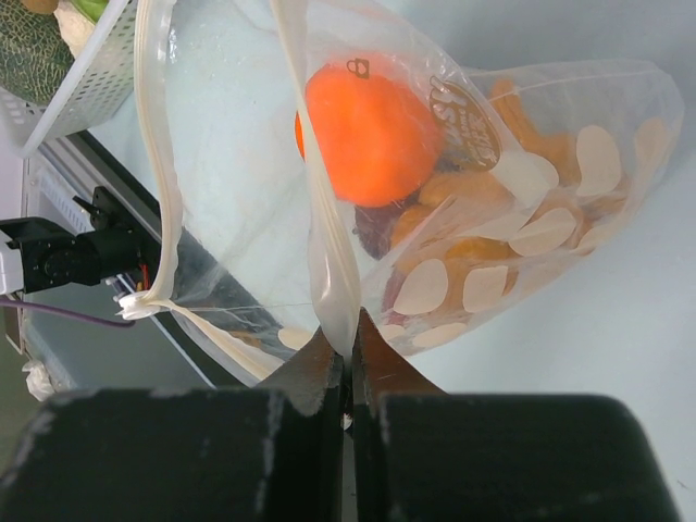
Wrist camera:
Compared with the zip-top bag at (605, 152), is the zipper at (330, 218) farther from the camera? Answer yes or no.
no

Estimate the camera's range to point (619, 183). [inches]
10.1 in

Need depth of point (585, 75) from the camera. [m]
0.265 m

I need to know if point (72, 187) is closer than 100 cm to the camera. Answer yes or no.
yes

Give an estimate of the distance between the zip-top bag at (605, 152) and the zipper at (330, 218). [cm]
21.9 cm

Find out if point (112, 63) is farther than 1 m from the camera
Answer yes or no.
no

